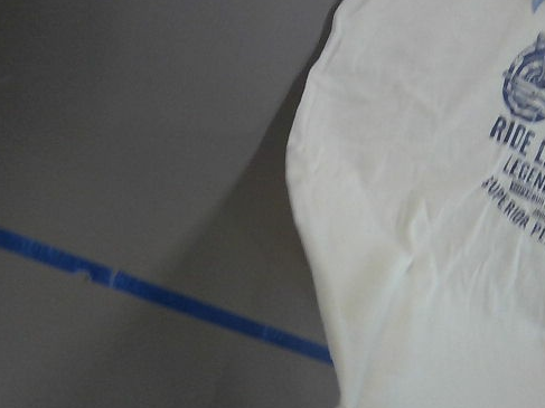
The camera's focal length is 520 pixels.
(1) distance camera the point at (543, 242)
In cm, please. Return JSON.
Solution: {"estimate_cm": 36.6}
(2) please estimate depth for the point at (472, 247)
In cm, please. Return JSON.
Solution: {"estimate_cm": 34.7}
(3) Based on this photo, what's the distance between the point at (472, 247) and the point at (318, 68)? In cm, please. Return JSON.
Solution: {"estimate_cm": 15.9}
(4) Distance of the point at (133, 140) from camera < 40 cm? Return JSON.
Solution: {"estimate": true}
